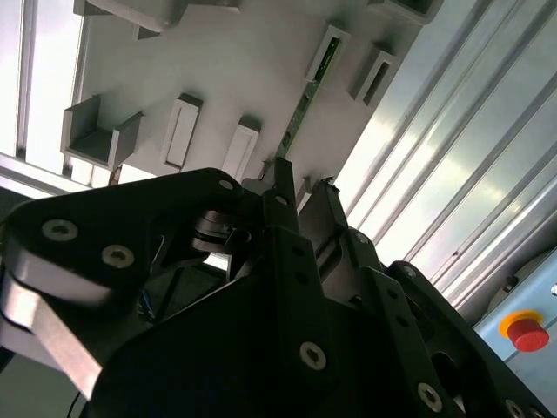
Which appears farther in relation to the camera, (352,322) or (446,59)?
(446,59)

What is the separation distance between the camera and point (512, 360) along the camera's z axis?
0.343m

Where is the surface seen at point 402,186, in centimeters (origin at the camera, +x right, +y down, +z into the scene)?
(10.7, -1.7, 29.3)

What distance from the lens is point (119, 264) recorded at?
68 mm

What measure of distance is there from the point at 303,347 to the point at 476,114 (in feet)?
0.862

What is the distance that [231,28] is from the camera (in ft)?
0.753

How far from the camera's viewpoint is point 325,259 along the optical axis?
4.93 inches

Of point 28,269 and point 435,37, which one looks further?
point 435,37

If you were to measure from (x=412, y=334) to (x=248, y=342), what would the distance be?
39 mm

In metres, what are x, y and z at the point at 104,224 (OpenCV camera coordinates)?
(-0.038, 0.004, 0.074)

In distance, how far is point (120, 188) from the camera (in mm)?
86

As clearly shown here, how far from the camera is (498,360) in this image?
0.300 feet

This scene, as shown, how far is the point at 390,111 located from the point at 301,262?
210mm

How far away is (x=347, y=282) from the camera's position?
0.105 meters

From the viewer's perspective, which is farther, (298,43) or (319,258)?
(298,43)

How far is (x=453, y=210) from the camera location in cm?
30.2

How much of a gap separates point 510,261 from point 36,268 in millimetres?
377

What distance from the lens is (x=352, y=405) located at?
0.064 m

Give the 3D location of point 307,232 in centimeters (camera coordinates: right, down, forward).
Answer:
(1.3, 1.1, 14.3)

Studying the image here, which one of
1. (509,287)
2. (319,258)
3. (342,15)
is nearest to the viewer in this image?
(319,258)

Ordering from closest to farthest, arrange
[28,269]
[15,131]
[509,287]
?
[28,269] → [15,131] → [509,287]
